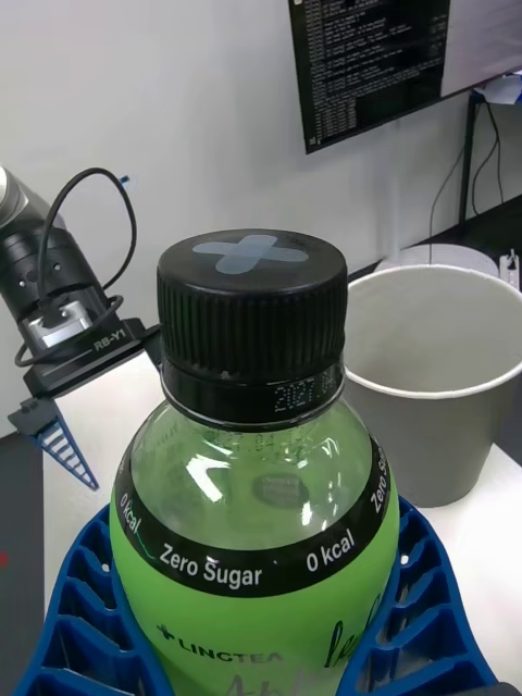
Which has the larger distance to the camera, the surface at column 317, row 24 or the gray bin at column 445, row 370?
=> The surface at column 317, row 24.
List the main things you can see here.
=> A green bottle with a black cap, blue gripper fingers, a gray round container, a black robot arm, a screen, some cables and a white surface are in view.
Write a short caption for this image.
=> A blue robot gripper holds a green drink bottle beside a gray container.
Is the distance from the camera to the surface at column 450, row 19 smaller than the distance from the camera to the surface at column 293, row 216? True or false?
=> True
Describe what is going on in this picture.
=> A blue gripper holds a green Lingtea bottle with a black cap, seen close up from above. A gray round container stands on a white surface behind it, and a black robot arm with a blue fingertip reaches in from the left. A dark screen showing lines of text is at the top right, in front of a pale wall.
